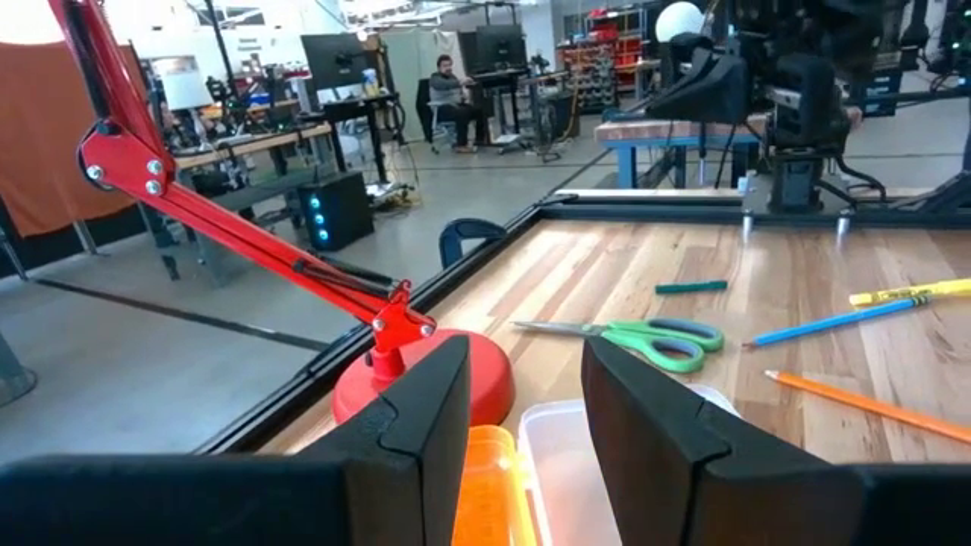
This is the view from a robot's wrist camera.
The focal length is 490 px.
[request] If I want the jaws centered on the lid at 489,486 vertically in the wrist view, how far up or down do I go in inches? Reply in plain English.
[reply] Go 6.9 inches down.
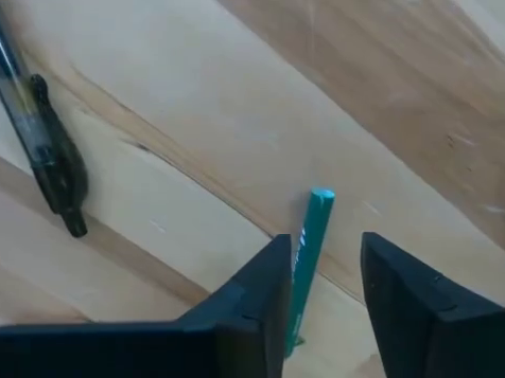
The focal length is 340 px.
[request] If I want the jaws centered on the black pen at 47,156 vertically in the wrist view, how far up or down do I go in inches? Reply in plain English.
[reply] Go 1.0 inches up.
